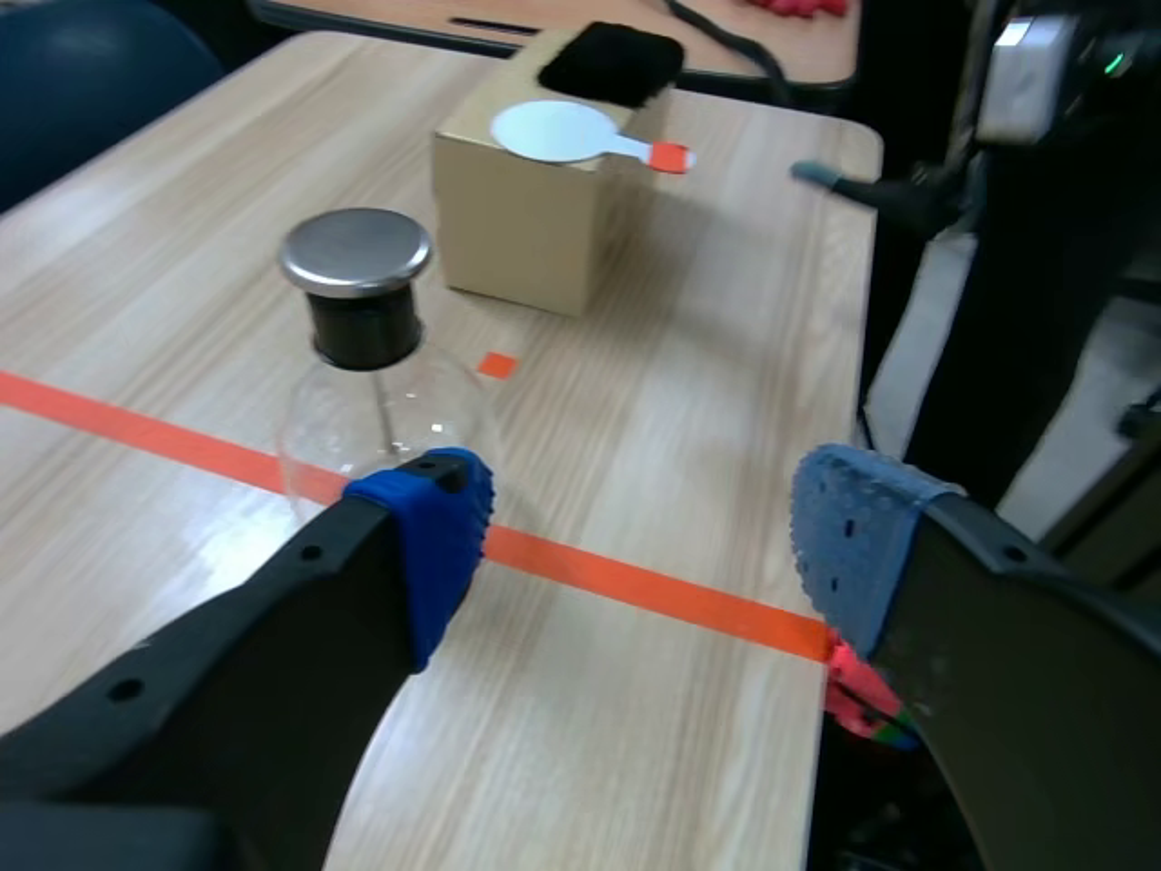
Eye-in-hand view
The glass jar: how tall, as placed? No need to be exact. 15cm
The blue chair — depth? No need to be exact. 57cm
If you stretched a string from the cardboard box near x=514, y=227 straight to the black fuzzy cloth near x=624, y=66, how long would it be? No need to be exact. 12cm
